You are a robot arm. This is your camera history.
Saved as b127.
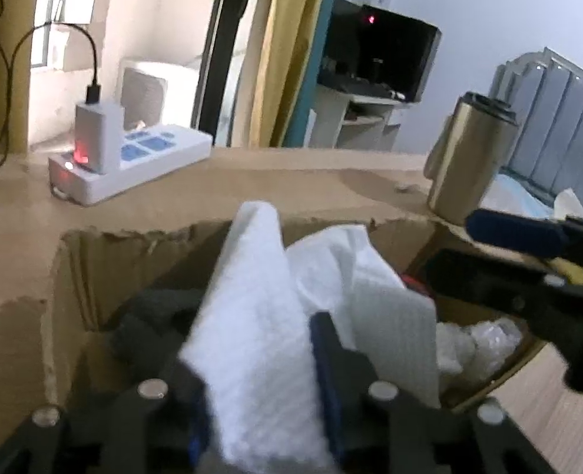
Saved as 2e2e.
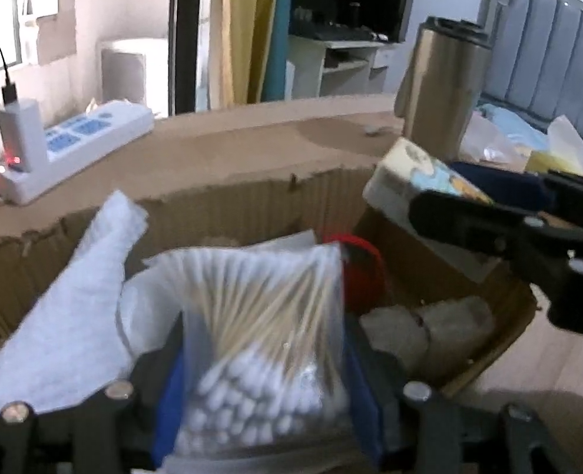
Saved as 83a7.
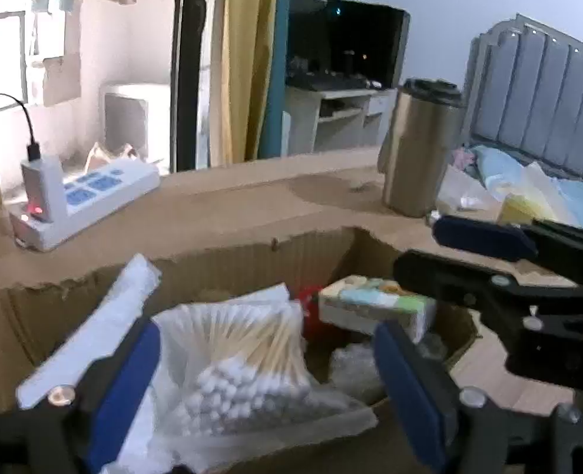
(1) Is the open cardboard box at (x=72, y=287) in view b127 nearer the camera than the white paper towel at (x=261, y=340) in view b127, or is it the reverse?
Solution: The white paper towel.
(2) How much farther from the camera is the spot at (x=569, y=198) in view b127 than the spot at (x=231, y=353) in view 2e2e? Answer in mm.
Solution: 290 mm.
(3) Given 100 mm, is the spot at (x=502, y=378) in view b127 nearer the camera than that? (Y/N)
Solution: N.
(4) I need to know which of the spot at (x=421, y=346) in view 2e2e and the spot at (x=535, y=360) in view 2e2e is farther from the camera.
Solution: The spot at (x=535, y=360) in view 2e2e.
